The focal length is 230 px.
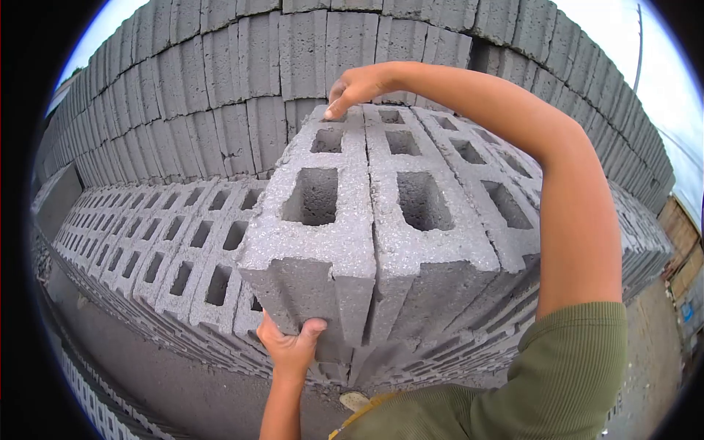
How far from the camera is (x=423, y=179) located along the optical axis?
0.243 m

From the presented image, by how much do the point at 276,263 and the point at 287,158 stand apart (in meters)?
0.136

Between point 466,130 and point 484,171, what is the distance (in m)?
0.155

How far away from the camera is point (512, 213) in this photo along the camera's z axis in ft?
0.770

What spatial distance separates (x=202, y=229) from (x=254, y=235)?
15.97 inches

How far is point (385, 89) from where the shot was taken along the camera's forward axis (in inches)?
9.35

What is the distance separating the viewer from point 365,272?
140 mm

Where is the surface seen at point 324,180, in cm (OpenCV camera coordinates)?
(-5.5, -4.7, 23.2)

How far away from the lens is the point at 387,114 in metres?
0.404

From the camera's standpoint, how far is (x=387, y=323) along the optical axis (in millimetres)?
207

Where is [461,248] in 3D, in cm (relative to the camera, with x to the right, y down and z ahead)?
(6.5, 1.8, 16.3)

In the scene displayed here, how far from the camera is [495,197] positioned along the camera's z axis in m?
0.268

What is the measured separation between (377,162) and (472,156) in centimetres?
17.6

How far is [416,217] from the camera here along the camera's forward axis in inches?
11.17

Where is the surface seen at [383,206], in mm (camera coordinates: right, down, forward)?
(5, -15, 188)

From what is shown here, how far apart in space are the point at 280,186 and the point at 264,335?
0.164 meters

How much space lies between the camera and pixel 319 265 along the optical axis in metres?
0.145

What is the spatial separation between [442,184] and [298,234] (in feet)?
0.489
